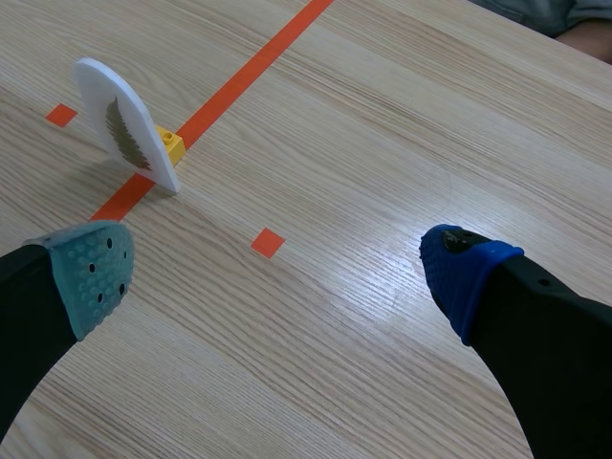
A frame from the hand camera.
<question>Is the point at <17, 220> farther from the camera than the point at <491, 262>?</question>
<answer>yes</answer>
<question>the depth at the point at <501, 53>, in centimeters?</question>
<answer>42.7cm</answer>
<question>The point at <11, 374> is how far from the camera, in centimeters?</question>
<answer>7.2cm</answer>
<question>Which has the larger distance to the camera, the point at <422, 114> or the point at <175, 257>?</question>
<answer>the point at <422, 114></answer>
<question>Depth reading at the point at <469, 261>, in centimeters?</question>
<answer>9.1cm</answer>
